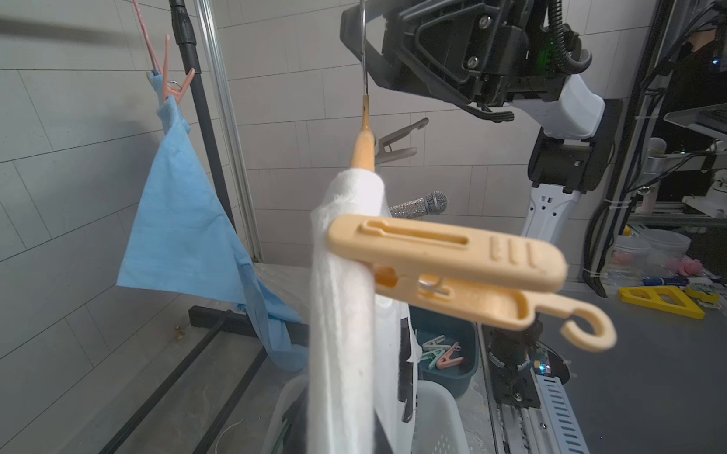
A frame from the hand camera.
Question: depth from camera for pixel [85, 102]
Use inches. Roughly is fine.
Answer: 20 inches

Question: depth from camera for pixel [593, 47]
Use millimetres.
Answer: 662 millimetres

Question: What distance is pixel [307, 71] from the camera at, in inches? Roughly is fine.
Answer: 31 inches

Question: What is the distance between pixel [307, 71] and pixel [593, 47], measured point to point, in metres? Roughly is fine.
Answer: 0.65 metres

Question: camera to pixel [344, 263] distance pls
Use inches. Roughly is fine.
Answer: 3 inches

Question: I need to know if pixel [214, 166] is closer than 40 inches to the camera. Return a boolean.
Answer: true

